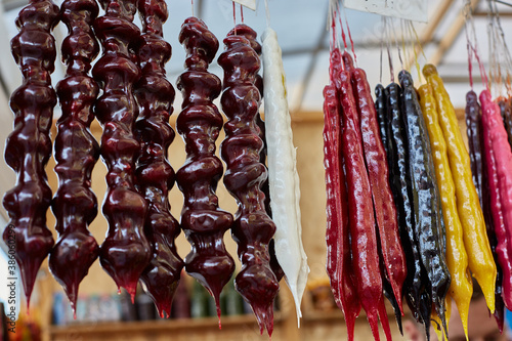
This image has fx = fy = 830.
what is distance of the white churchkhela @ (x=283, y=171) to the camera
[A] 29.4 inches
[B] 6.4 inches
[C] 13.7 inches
[A] 29.4 inches
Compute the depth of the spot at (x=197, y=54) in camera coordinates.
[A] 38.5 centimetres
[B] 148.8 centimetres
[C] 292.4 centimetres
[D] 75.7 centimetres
[D] 75.7 centimetres
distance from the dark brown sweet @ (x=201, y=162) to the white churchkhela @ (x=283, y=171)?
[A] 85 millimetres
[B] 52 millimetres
[A] 85 millimetres
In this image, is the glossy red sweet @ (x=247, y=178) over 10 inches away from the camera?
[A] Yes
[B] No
[A] Yes
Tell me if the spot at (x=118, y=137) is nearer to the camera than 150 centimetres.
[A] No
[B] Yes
[B] Yes
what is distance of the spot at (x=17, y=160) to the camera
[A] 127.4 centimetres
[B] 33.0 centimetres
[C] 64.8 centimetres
[C] 64.8 centimetres
